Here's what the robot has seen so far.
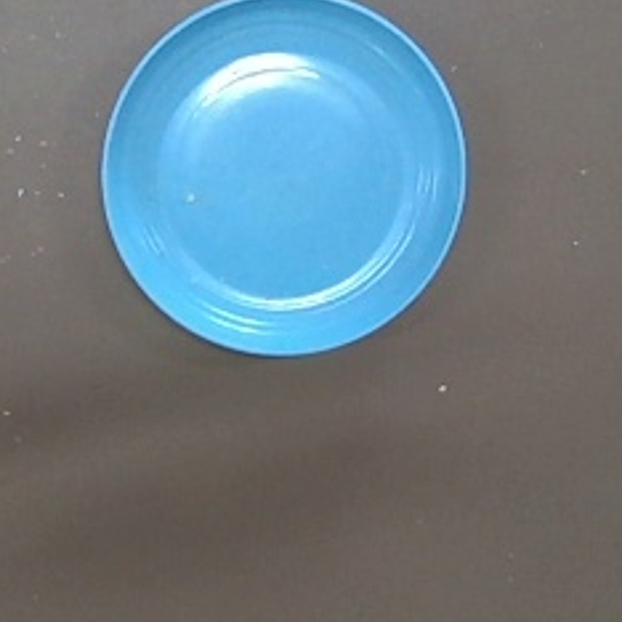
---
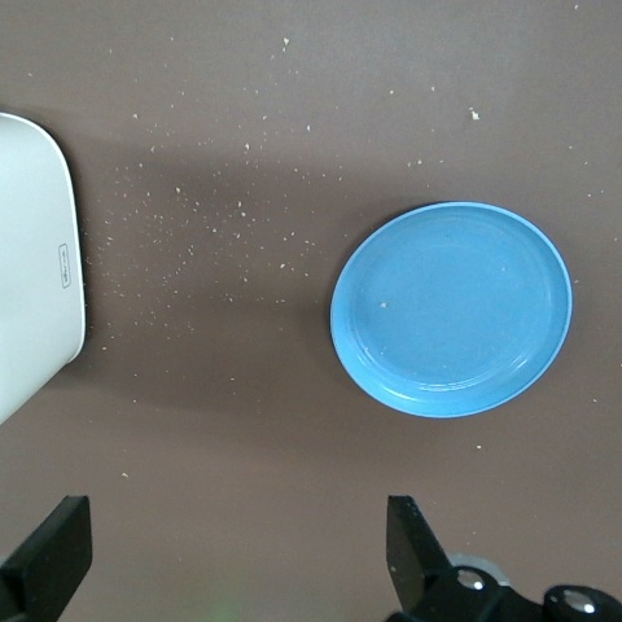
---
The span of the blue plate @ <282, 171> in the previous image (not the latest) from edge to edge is 198 millimetres.
